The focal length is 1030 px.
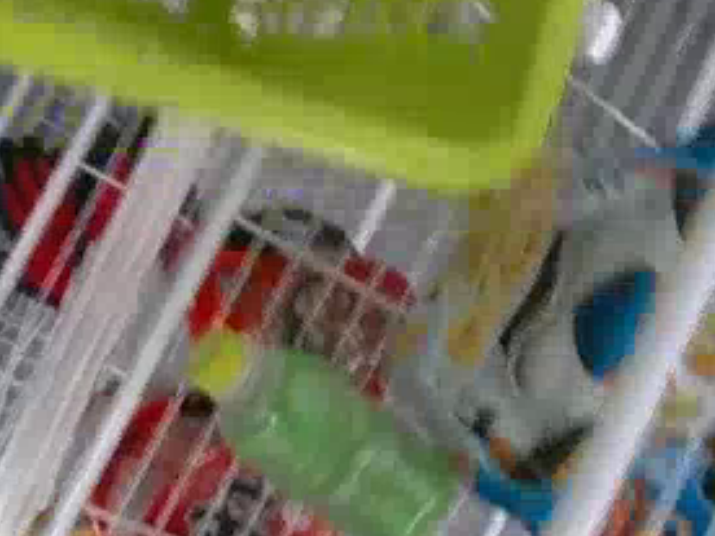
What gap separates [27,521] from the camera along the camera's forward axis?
0.730m

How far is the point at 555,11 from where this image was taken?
26.7 cm

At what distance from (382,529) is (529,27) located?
0.321 metres

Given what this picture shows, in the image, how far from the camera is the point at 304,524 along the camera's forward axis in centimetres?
59.6

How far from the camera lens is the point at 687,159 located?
51.8 cm

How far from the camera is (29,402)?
73.5 cm

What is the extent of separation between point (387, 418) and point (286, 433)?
0.197 feet

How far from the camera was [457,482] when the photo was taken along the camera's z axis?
21.05 inches

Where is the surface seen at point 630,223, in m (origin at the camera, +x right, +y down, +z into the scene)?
(0.125, -0.021, 0.493)

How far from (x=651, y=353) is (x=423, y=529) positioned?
0.915ft

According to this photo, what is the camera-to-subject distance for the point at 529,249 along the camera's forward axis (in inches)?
20.37

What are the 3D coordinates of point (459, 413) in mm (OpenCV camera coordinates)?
(48, 70, 509)

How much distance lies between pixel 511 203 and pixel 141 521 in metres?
0.274

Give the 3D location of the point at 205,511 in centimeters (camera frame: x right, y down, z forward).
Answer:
(-8.7, 13.9, 58.2)

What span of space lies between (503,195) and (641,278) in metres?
0.100

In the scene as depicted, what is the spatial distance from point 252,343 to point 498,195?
160 mm

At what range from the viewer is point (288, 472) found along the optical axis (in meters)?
0.496

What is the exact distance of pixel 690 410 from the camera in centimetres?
45.4
